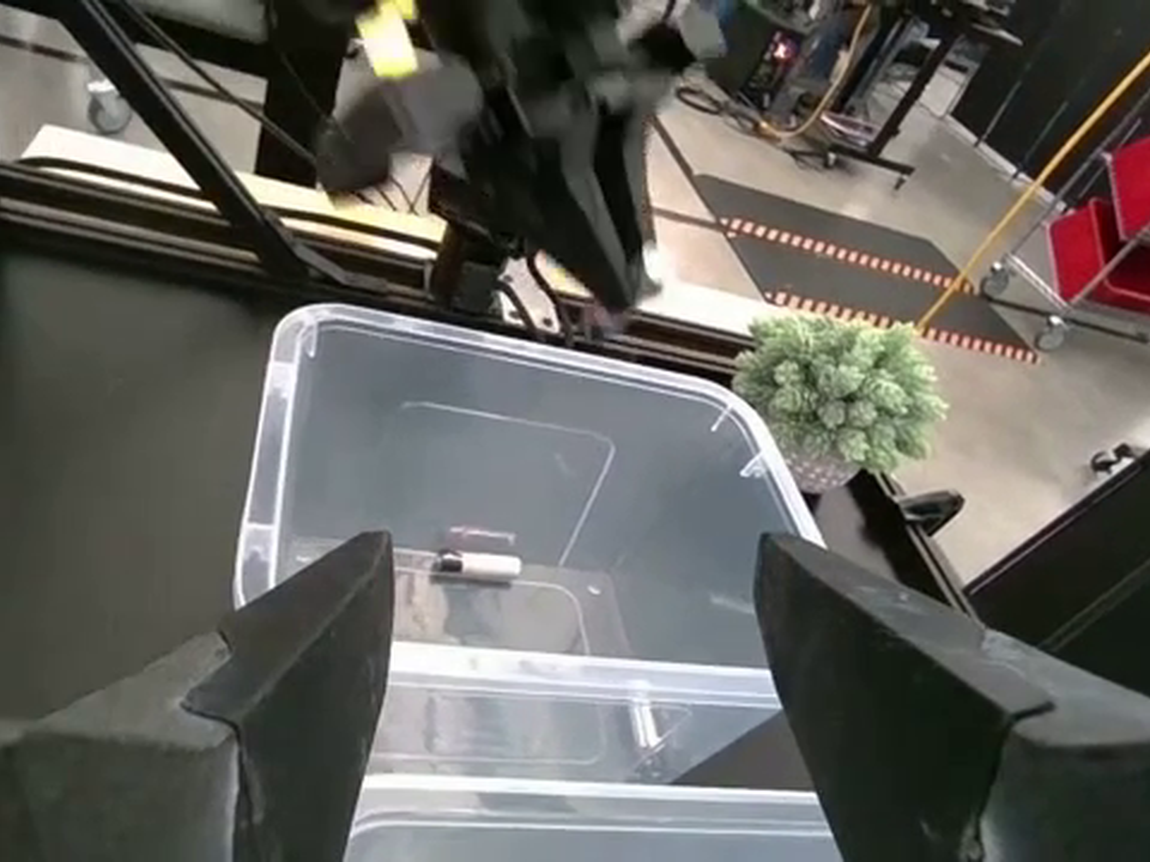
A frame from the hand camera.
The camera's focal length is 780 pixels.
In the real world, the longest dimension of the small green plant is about 154 millimetres.
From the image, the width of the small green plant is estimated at 102 millimetres.
